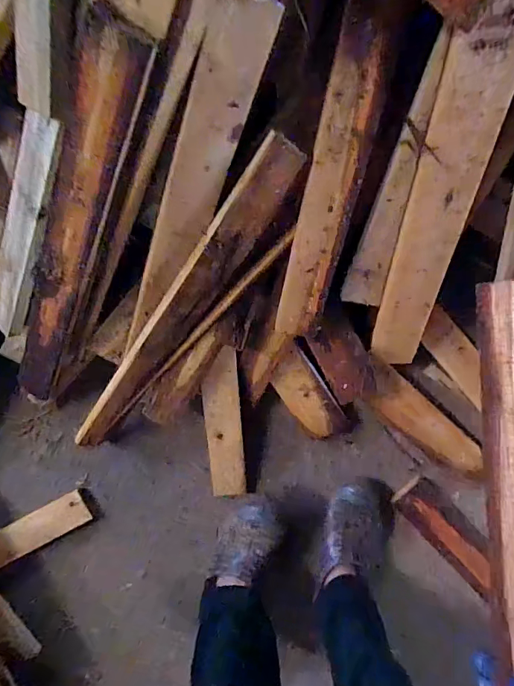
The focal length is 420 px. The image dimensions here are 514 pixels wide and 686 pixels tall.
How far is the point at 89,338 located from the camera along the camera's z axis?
536 millimetres

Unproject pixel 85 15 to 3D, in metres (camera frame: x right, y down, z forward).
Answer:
(-0.119, -0.228, 0.292)

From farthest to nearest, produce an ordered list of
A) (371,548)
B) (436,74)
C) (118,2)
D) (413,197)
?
(371,548) > (413,197) > (436,74) > (118,2)

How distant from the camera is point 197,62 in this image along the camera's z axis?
30.6 cm

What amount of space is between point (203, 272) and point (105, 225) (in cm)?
10.6

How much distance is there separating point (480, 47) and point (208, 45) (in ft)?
0.673

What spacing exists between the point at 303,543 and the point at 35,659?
44.5 cm

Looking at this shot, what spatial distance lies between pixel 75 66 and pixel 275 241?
231 mm

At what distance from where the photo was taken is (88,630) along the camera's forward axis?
2.216 ft

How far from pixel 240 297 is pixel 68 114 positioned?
23.6cm

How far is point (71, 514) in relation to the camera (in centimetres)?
63.0

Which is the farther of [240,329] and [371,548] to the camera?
[371,548]

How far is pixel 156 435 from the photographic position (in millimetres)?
611

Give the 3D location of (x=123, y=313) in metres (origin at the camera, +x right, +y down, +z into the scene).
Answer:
(-0.163, -0.036, 0.511)

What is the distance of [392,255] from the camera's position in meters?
0.470

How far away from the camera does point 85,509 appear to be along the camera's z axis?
25.25 inches

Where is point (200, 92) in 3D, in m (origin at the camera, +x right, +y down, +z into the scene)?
(-0.044, -0.193, 0.324)

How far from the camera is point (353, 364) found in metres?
0.550

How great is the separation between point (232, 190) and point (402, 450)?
0.462 m

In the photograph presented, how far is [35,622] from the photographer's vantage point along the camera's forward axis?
0.646 metres

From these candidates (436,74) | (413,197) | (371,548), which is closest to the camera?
(436,74)

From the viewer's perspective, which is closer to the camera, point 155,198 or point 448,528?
point 155,198

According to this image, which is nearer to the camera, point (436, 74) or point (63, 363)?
point (436, 74)
